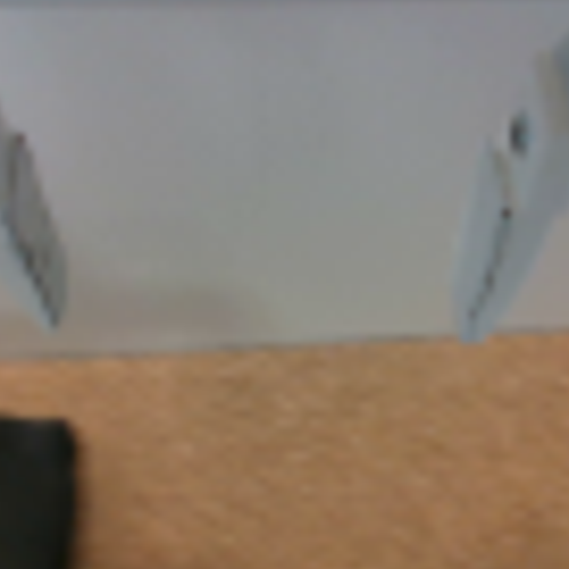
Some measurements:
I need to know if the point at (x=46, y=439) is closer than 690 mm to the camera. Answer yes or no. Yes.
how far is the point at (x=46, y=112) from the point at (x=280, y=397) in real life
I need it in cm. 18.4
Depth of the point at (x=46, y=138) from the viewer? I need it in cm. 43.7
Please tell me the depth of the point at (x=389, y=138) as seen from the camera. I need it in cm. 44.2
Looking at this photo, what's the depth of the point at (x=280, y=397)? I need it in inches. 18.0
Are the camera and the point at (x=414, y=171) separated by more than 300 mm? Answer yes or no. Yes.
